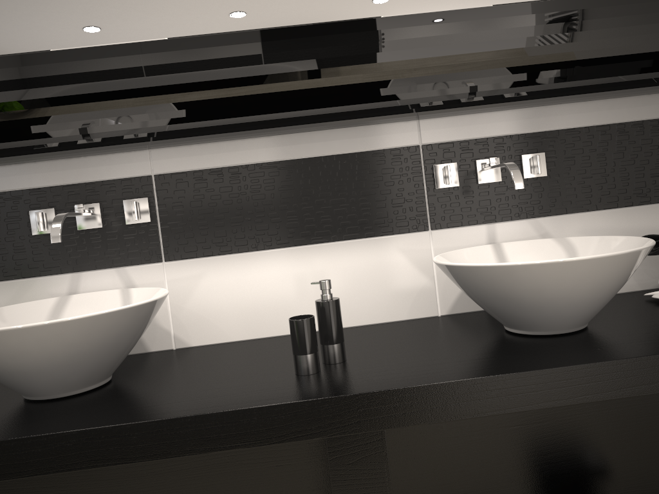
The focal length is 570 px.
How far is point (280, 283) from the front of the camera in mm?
1825

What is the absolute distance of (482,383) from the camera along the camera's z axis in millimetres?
1191

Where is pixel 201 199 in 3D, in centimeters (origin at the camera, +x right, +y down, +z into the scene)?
(-41, -9, 181)

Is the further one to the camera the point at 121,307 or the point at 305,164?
the point at 305,164

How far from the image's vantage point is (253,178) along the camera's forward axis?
5.95 ft

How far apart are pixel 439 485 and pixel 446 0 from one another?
1387 mm

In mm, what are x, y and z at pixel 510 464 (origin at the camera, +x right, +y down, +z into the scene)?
(535, 697, 1686)

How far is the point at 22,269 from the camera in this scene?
1.79 m

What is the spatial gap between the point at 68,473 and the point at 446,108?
1534mm

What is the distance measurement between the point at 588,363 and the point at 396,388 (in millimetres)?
411

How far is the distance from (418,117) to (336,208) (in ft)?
1.27

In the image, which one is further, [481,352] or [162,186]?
[162,186]

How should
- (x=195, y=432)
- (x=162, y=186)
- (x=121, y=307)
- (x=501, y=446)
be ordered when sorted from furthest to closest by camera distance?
1. (x=162, y=186)
2. (x=501, y=446)
3. (x=121, y=307)
4. (x=195, y=432)

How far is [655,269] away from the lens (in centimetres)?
188

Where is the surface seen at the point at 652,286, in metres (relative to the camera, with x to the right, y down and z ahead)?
(1.07, 0.19, 1.88)

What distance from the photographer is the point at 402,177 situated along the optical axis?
1834mm

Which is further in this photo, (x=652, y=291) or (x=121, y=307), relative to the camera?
(x=652, y=291)

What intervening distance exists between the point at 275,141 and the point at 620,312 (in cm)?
114

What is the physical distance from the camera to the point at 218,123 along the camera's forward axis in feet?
5.43

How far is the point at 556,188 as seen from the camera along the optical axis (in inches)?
73.2

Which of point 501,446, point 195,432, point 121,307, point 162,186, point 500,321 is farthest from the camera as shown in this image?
point 162,186

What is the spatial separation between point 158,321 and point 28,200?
0.55 metres

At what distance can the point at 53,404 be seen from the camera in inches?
53.3
